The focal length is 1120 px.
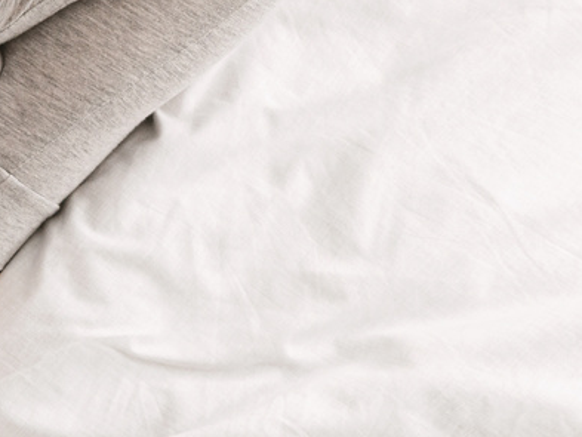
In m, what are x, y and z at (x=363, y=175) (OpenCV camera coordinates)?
(0.06, -0.04, 0.98)

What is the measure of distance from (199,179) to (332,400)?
226 mm

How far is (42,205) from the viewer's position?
95 cm

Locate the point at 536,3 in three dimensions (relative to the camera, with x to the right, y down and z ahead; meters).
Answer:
(0.23, -0.20, 1.05)

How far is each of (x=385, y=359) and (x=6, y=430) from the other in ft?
1.02

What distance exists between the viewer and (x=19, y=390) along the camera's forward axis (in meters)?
0.90

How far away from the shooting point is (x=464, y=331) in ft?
3.00

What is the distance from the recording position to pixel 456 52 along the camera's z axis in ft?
3.39

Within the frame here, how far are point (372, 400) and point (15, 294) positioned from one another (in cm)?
31

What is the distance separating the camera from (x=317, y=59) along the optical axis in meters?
1.04

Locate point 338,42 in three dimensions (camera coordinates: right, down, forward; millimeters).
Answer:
(43, -165, 1051)

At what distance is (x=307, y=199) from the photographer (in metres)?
0.98

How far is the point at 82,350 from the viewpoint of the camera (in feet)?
2.99

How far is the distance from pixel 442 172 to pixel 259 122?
167 millimetres

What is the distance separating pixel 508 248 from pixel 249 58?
0.95 feet

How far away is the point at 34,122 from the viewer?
92 centimetres

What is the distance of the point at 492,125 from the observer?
1006 mm

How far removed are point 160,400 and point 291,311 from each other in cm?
13
